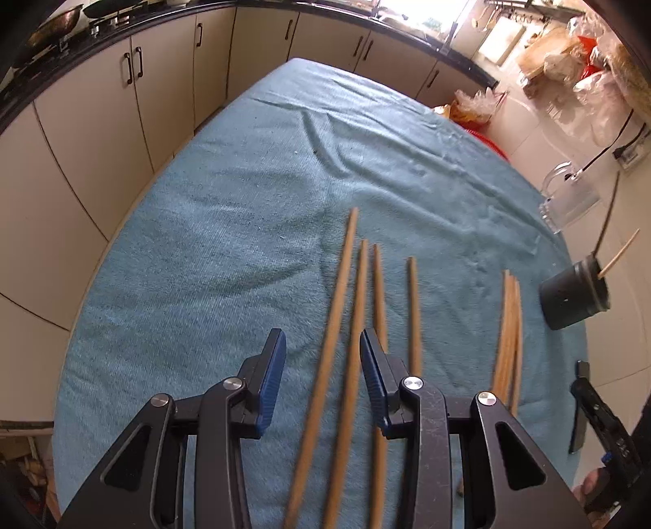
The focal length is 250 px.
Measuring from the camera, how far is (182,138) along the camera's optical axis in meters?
1.01

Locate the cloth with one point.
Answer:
[244, 228]

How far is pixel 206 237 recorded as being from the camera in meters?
0.16

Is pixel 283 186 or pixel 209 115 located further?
pixel 209 115

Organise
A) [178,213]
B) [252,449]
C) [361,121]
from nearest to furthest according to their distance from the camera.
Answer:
[252,449]
[178,213]
[361,121]

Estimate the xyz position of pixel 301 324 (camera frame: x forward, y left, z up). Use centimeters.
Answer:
(15.2, 1.4, -3.2)

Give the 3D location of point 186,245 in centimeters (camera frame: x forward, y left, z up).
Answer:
(14.9, 9.1, 1.7)

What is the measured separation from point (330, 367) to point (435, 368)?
0.08 meters

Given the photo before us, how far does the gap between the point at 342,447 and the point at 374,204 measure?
19.2 cm

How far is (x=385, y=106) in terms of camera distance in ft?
1.07

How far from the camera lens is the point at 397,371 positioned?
87 mm

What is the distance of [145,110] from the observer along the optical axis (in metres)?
0.63

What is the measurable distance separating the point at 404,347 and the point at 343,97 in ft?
1.11

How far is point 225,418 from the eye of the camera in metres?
0.06

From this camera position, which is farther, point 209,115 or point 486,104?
point 209,115

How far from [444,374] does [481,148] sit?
45.6cm

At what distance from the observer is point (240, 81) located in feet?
3.70

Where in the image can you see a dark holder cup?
(574, 297)

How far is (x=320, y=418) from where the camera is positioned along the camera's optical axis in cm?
12.9

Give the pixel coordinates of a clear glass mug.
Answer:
[570,200]
